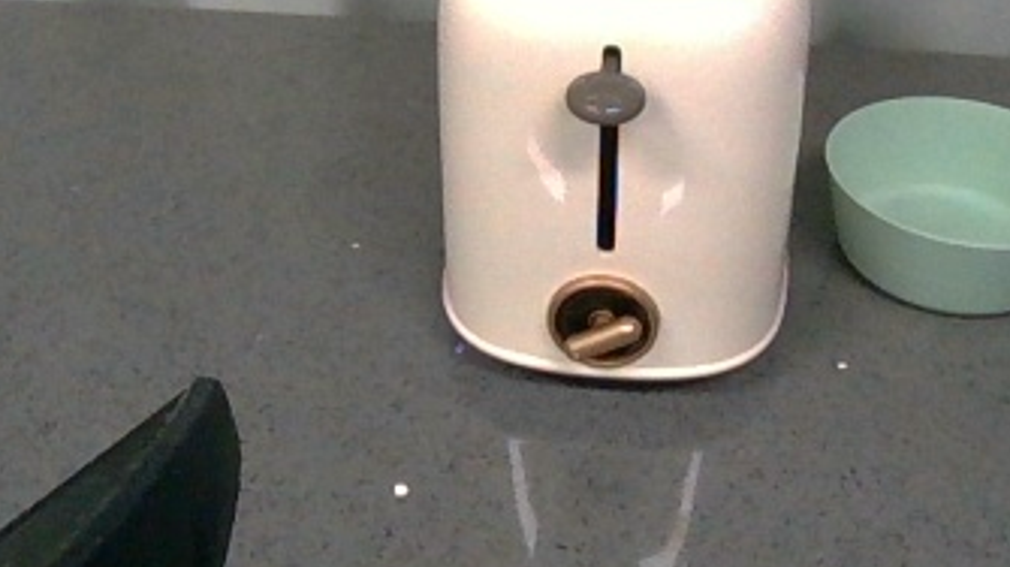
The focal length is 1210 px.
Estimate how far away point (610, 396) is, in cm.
45.4
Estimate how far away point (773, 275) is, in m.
0.438
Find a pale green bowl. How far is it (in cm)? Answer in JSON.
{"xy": [972, 203], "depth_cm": 56.4}
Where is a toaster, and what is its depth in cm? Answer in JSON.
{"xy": [622, 82], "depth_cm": 36.1}
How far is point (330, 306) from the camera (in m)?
0.495
